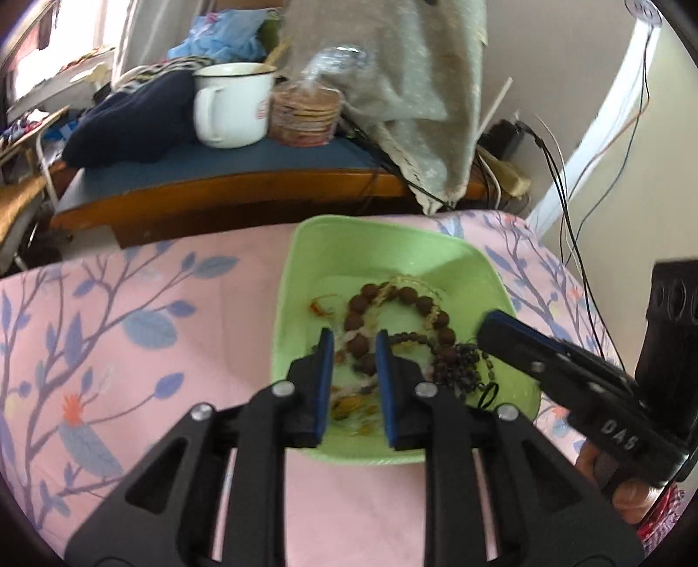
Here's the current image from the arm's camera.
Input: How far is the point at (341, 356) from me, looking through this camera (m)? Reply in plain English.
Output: Relative to the camera, the point at (341, 356) sits at a depth of 0.177 metres.
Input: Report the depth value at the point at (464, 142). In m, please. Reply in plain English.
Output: Measured from the camera, the point at (464, 142) is 0.247 metres away.
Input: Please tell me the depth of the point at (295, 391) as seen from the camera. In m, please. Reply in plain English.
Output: The distance between the lens and the point at (295, 391) is 0.076 metres.
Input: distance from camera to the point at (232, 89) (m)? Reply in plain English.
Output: The camera sees the point at (232, 89) at a depth of 0.187 metres.
